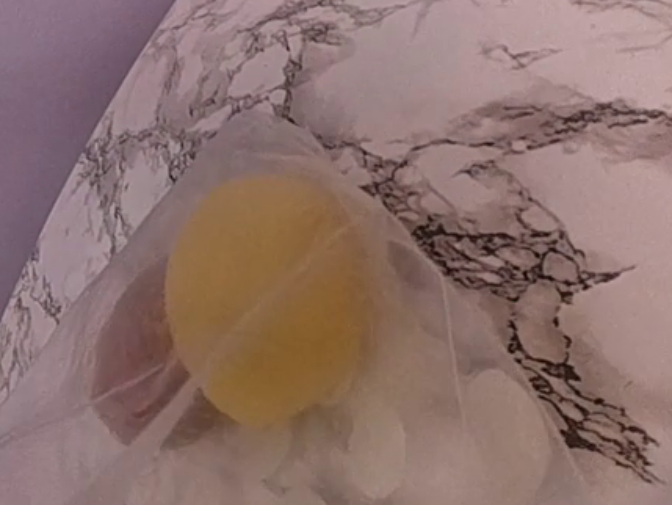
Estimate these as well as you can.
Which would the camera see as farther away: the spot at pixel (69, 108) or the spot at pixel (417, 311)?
The farther one is the spot at pixel (69, 108).
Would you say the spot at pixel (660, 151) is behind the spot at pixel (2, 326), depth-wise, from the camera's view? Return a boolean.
false
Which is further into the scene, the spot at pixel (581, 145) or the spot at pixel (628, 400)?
The spot at pixel (581, 145) is the more distant one.
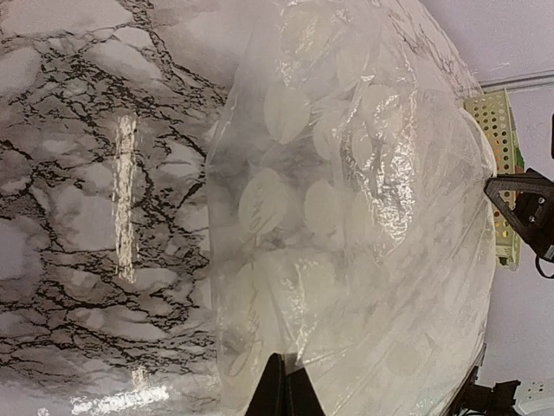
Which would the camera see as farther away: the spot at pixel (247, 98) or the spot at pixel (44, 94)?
The farther one is the spot at pixel (247, 98).
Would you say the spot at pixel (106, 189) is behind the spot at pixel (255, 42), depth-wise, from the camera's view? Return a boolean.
false
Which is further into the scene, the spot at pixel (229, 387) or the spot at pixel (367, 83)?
The spot at pixel (367, 83) is the more distant one.
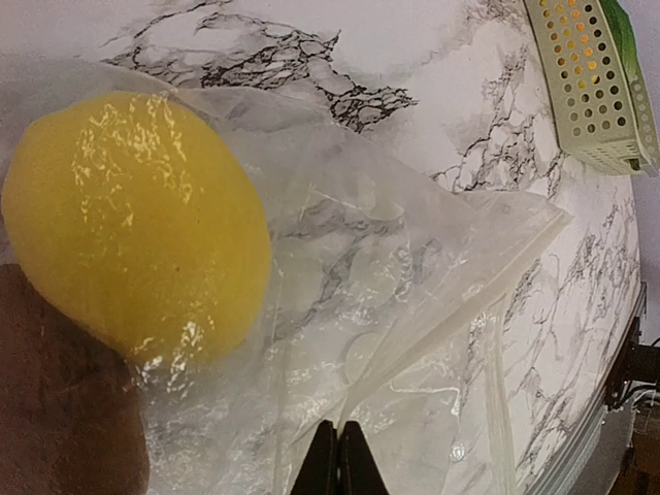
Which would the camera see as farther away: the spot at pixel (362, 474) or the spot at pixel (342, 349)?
The farther one is the spot at pixel (342, 349).
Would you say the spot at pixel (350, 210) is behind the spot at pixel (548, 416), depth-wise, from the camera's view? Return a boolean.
false
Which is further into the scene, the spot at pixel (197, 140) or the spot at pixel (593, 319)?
The spot at pixel (593, 319) is the more distant one.
